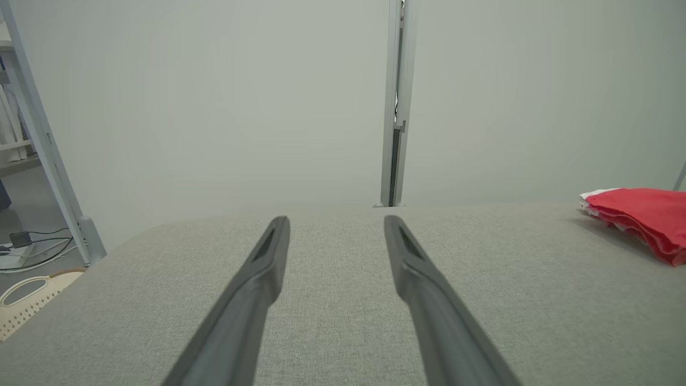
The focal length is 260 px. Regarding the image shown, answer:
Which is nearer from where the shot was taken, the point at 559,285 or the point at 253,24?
the point at 559,285

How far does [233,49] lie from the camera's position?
0.67 m

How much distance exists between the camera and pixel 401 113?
76.8cm

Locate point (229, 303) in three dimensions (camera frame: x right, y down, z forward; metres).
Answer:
(-0.029, 0.025, 0.068)

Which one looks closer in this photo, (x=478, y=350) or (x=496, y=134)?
(x=478, y=350)

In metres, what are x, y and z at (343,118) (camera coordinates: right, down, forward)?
(0.006, -0.254, 0.765)

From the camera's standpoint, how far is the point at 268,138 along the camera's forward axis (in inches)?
30.32

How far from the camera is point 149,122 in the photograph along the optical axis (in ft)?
2.37

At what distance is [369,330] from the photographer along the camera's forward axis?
0.816 ft

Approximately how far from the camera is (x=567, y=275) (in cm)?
30.8

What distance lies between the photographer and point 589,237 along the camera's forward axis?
15.48 inches

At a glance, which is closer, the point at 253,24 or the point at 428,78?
the point at 253,24

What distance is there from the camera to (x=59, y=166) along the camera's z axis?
2.432ft

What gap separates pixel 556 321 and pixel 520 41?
77.5 centimetres

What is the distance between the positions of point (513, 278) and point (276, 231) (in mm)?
319

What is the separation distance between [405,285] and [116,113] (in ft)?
3.07

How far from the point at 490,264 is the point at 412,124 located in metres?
0.55
